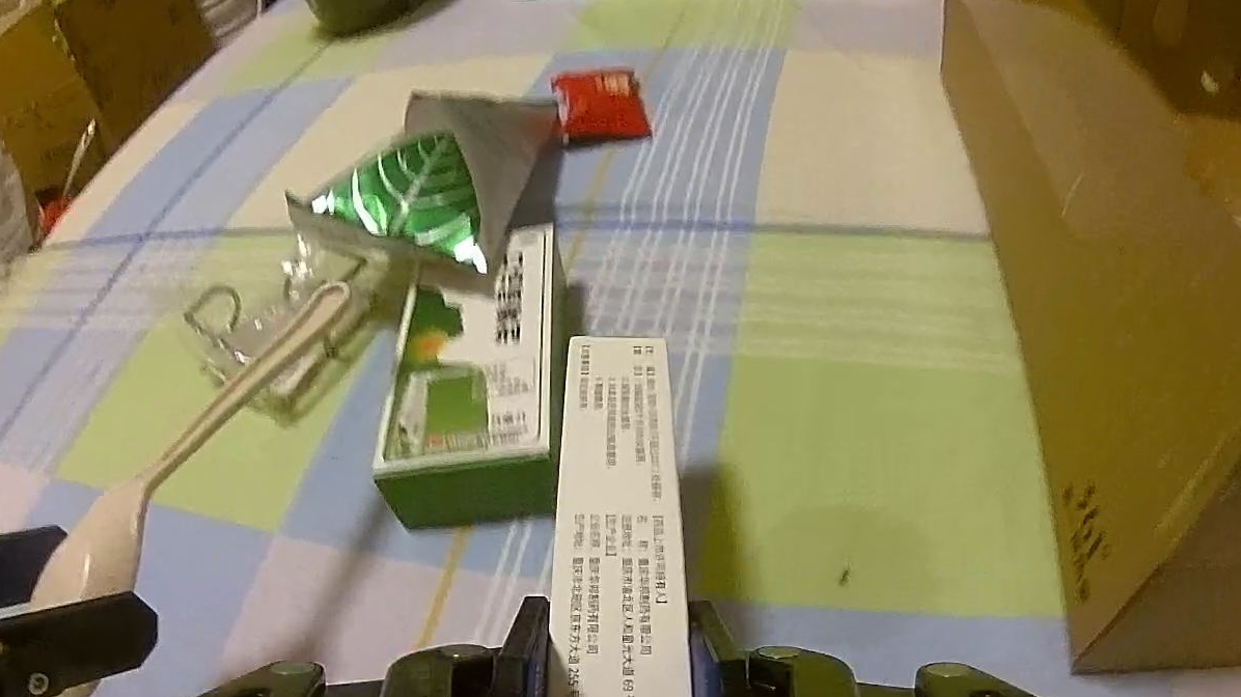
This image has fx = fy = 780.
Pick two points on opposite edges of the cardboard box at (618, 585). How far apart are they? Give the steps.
Physical size ≈ 2.3 cm
Edge pixels: (551, 585), (684, 585)
Size in the image = 684 - 551 = 133 px
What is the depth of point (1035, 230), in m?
0.228
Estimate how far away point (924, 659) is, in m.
0.196
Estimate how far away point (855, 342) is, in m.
0.272
